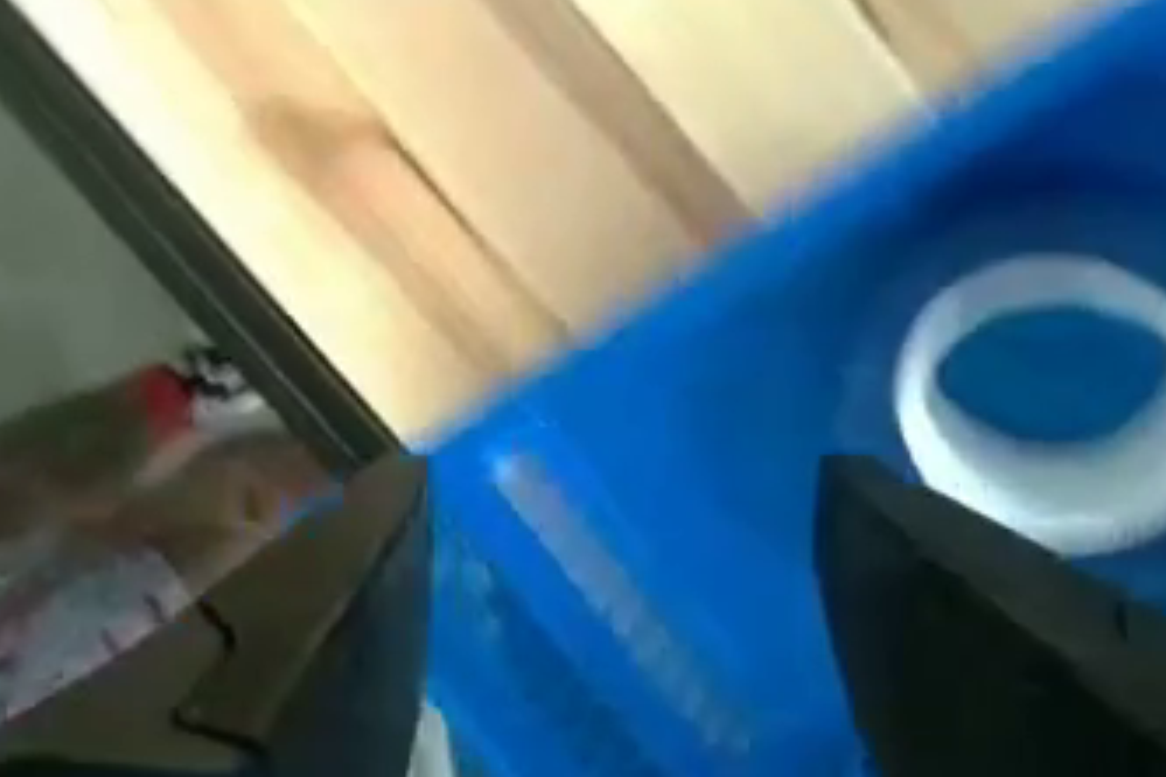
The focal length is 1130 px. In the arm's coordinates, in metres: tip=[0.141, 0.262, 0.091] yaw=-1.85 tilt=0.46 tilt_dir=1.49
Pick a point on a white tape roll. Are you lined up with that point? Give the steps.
White tape roll: pixel (1059, 400)
Where the gripper would land: (868, 166)
Offset right in the image ≈ 0.038 m
Offset up in the image ≈ -0.034 m
Image right, in the arm's axes = (cos(yaw), sin(yaw)) = (cos(-1.85), sin(-1.85)) = (-0.276, -0.961)
Image up, in the arm's axes = (-sin(yaw), cos(yaw)) = (0.961, -0.276)
Move = offset right × image right + offset up × image up = 0.038 × (-0.276, -0.961) + (-0.034) × (0.961, -0.276) = (-0.043, -0.027) m
Target = tip + move = (0.141, 0.262) + (-0.043, -0.027) = (0.098, 0.235) m
Distance to move = √((-0.043)² + (-0.027)²) = 0.051 m
Lined up (within 0.02 m)? 0.051 ≥ 0.02, so no
